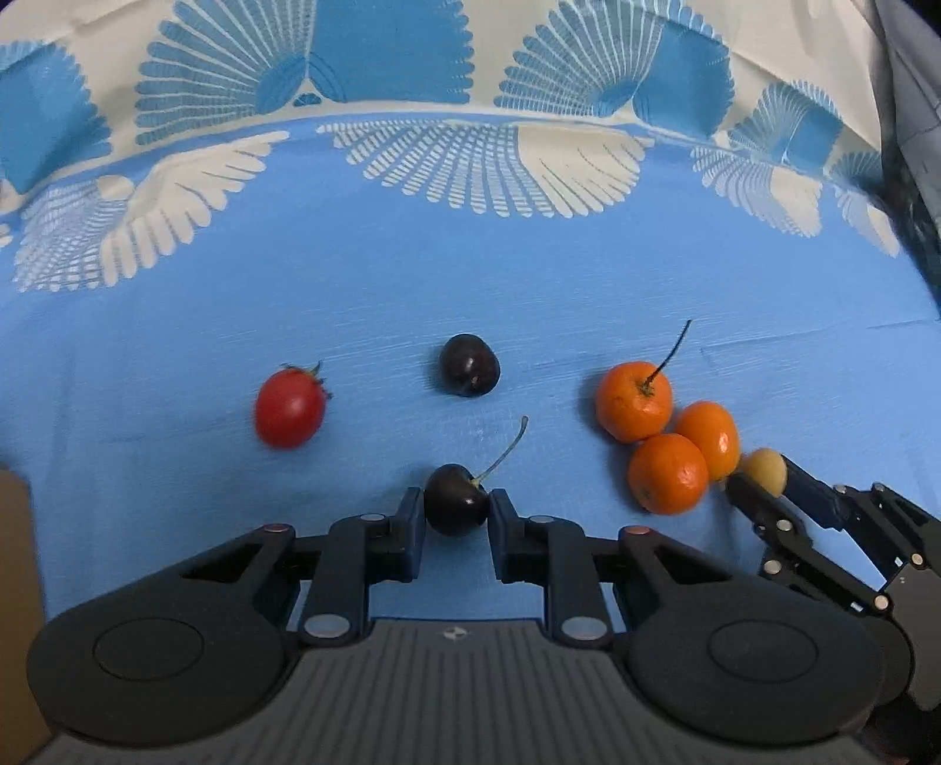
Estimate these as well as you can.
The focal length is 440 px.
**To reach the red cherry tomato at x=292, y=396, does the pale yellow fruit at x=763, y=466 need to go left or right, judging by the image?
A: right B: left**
B

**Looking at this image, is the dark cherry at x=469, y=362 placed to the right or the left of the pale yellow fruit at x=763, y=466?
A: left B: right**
A

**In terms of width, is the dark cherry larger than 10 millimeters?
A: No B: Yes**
B

